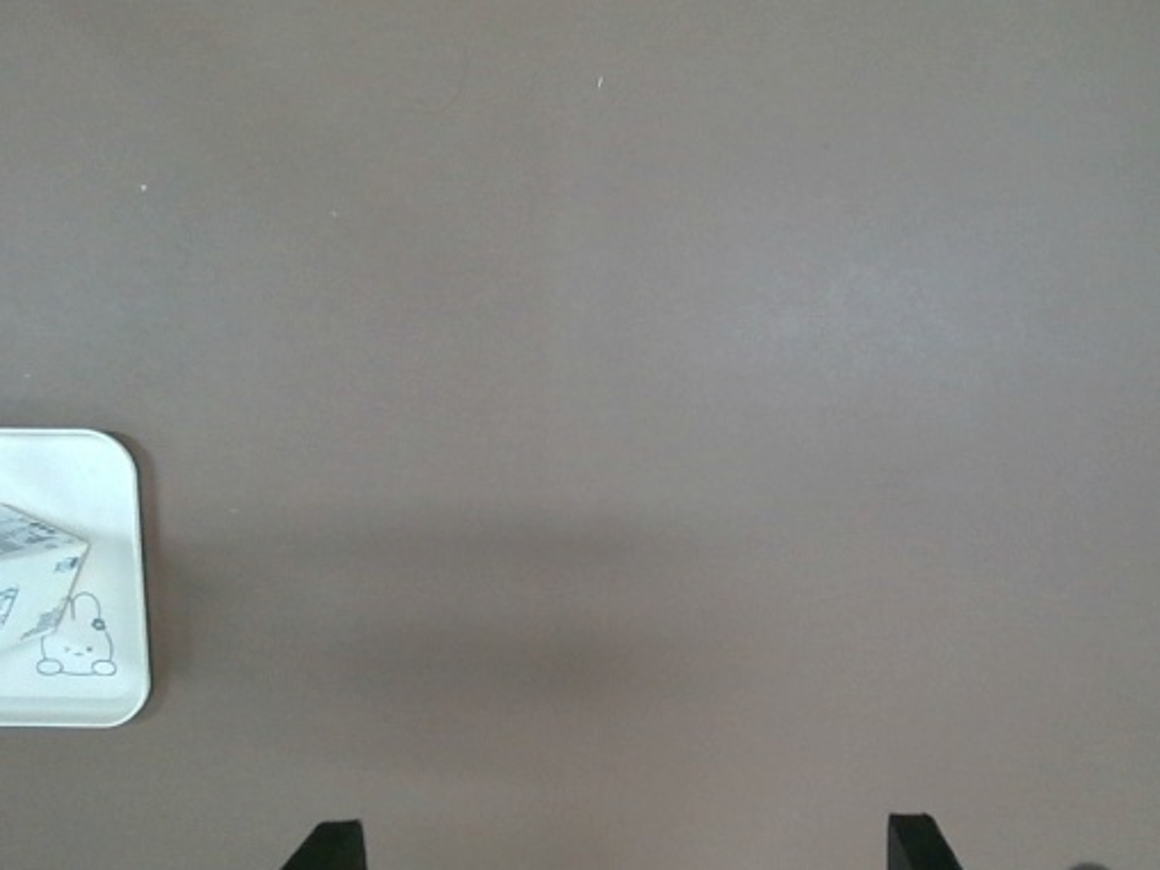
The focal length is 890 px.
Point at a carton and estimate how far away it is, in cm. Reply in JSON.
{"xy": [12, 565], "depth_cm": 57.0}
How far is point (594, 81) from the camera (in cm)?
59.7
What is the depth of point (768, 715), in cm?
64.7
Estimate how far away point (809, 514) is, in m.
0.629
